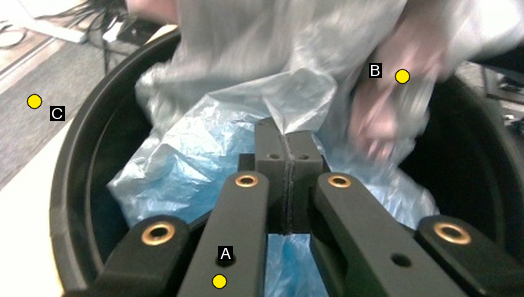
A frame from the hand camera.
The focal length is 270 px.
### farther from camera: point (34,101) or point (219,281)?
Point (34,101)

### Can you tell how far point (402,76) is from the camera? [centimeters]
12.4 cm

